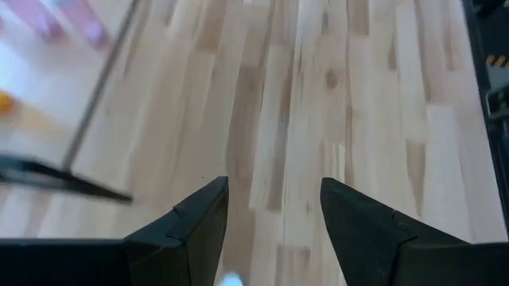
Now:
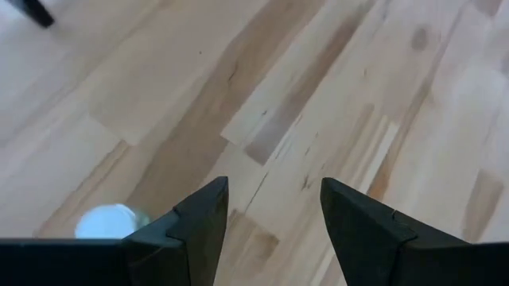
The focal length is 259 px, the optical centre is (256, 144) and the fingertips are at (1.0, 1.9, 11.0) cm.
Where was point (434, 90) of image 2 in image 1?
[355, 107]
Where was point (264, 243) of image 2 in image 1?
[302, 257]
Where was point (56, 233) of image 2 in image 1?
out of view
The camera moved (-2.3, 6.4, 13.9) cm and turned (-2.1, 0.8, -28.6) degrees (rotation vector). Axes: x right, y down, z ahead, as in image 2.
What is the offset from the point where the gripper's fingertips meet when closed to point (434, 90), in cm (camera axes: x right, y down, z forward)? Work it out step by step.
Same point in image 1: (355, 107)
Lens distortion: small
Corrected for the turn = (355, 107) rotated by (2.1, -0.8, 28.6) degrees = (359, 149)
Parallax in x = 359 - 434 = -75 px
Pixels from centre = 359 - 256 = 103 px
Depth = (focal length * move right - pixels from centre * move ahead) / parallax = (259 * (-2.3) - 103 * 13.9) / (-75) = (-595.7 - 1431.7) / (-75) = -2027.4 / (-75) = 27.0 cm
Right of the camera ~ 18.9 cm
Down from the camera ~ -5.7 cm
Offset = (right, down, depth) - fingertips = (18.9, -5.7, 27.0) - (1.0, 1.9, 11.0) = (17.9, -7.6, 16.0) cm
Between the fingers? no
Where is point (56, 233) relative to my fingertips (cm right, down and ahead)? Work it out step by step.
Same point in image 1: out of view, so can't triangulate
Estimated depth ~ 16.8 cm
Right of the camera = (x - centre x) * depth / focal length = (56 - 256) * 16.8 / 259 = -13.0 cm
Down from the camera = (y - centre y) * depth / focal length = (233 - 144) * 16.8 / 259 = 5.8 cm
Offset = (right, down, depth) - fingertips = (-13.0, 5.8, 16.8) - (1.0, 1.9, 11.0) = (-14.0, 3.9, 5.8) cm
Between the fingers? no
